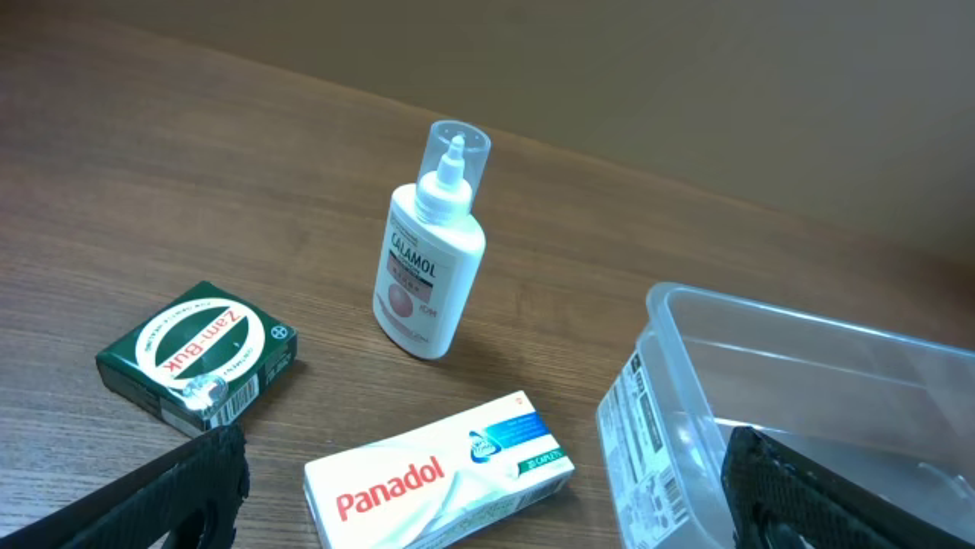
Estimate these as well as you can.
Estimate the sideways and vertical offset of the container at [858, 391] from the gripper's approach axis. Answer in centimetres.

The sideways and vertical offset from the gripper's axis to the container at [858, 391] is 22.1 centimetres right and 12.0 centimetres down.

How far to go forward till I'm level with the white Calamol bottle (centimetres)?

16.1 centimetres forward.

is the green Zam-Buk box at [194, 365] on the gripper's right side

No

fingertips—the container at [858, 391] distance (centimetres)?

It measures 30.0 centimetres.

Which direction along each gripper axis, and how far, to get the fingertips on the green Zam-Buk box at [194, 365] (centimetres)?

Go 13.9 centimetres left, 6.7 centimetres down and 11.7 centimetres forward.

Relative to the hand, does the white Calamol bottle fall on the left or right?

I'm going with left.

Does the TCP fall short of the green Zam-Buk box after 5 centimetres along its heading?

Yes

